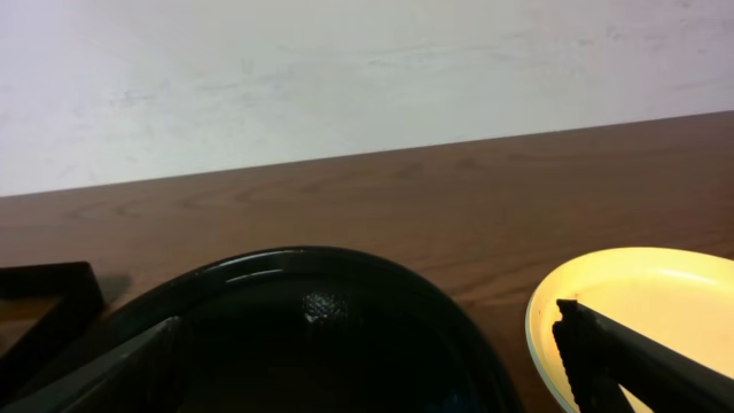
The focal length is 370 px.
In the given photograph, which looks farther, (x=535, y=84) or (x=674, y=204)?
(x=535, y=84)

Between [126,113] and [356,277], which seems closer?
[356,277]

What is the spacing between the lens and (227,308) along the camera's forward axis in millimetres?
345

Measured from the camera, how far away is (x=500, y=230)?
1.310 feet

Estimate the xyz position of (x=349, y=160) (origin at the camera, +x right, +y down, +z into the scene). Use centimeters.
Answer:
(-2.4, -7.3, 61.0)

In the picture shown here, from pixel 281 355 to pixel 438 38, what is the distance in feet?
1.497

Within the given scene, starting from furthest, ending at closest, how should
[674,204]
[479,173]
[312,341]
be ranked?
[479,173]
[674,204]
[312,341]

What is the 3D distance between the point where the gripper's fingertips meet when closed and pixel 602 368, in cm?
5.4

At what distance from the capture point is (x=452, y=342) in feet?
0.915

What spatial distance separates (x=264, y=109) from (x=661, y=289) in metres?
0.535

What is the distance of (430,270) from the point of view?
1.181 feet

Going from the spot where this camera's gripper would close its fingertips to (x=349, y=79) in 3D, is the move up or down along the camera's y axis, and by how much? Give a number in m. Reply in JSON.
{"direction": "up", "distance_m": 0.221}

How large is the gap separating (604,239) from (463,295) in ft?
0.532

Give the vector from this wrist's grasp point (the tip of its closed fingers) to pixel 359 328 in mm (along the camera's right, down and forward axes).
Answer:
(-3, 67, 212)

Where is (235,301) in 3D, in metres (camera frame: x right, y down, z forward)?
(-0.121, 0.091, 0.351)

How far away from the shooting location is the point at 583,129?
1.945 ft

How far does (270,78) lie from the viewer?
0.558m

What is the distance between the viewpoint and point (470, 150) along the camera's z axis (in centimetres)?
57.9

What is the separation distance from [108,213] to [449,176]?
0.513 metres

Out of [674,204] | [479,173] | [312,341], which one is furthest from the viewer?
[479,173]

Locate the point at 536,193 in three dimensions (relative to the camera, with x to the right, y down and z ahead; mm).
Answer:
(210, -14, 451)

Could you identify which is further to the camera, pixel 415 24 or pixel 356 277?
pixel 415 24

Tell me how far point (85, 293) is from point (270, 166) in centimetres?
33.2

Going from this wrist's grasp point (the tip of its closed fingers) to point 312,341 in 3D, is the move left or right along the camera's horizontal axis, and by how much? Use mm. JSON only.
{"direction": "left", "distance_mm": 41}

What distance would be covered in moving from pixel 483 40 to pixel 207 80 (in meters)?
0.413

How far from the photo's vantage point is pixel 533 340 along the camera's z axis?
0.822 ft

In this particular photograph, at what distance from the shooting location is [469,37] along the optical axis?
1.718ft
